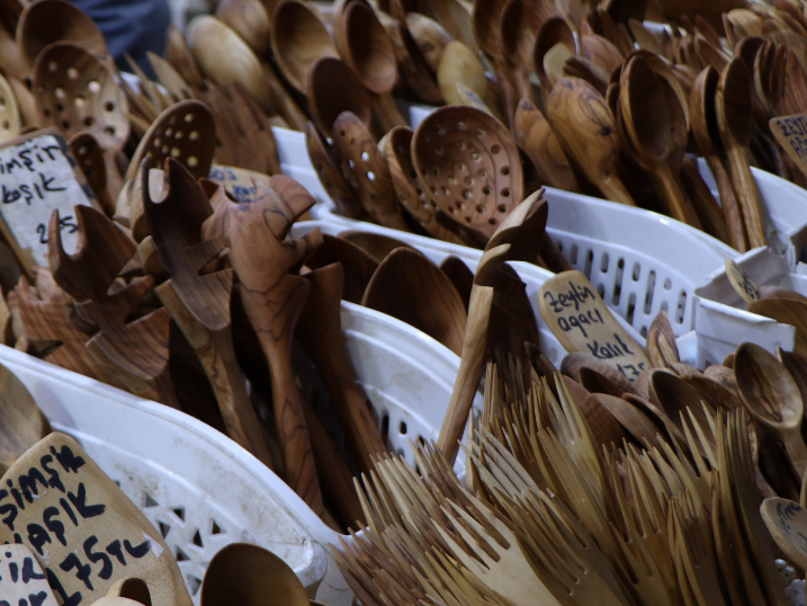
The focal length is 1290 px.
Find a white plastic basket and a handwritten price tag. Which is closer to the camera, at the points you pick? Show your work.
White plastic basket: pixel (132, 455), depth ≈ 91.1 cm
Handwritten price tag: pixel (75, 525), depth ≈ 77.0 cm
Depths: 77.0 < 91.1
Answer: handwritten price tag
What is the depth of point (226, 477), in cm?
84.6
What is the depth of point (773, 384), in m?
0.848
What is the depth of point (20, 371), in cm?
95.0
